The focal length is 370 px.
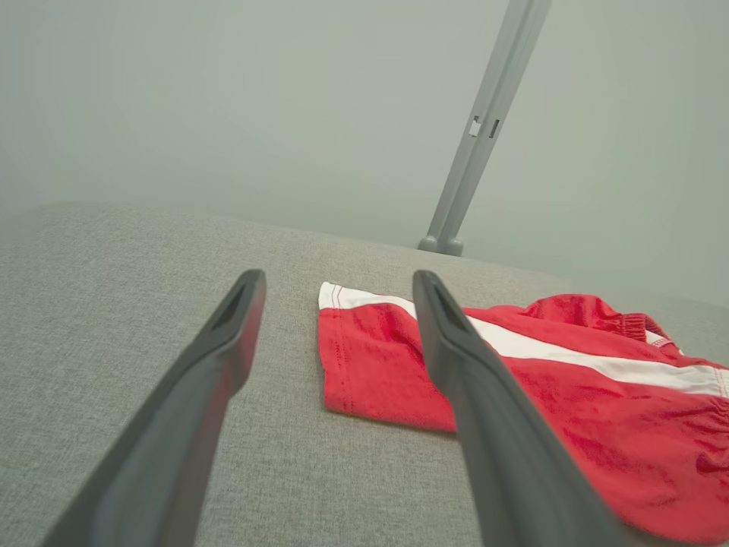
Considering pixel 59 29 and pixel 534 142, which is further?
pixel 534 142

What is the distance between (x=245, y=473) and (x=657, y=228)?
38.22 inches

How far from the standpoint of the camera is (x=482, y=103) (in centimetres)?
66.0

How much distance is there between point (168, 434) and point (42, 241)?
0.357 m

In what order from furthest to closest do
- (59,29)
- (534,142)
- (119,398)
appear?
(534,142)
(59,29)
(119,398)

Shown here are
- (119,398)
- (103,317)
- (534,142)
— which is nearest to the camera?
(119,398)

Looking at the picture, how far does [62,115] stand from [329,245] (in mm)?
550

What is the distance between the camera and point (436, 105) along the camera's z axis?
652mm

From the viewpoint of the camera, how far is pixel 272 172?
68.0 centimetres

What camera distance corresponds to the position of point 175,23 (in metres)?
0.516

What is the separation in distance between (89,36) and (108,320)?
0.530m

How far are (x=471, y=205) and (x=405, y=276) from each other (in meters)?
0.438

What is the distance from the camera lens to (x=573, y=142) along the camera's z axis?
2.343 feet

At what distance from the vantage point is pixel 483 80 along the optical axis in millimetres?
639

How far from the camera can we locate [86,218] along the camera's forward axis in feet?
1.141

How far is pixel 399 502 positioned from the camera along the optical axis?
0.654 feet

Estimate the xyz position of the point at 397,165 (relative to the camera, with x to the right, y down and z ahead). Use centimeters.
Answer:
(6.3, -20.8, 70.4)

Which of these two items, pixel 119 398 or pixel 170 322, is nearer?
pixel 119 398

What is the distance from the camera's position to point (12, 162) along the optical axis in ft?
1.910

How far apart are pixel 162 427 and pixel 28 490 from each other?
174 mm

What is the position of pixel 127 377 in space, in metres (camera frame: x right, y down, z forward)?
(-0.147, 0.065, 0.215)

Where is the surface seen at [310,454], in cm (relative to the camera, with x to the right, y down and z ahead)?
(-3.0, 10.2, 20.7)

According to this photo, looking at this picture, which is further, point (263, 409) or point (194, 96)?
point (194, 96)
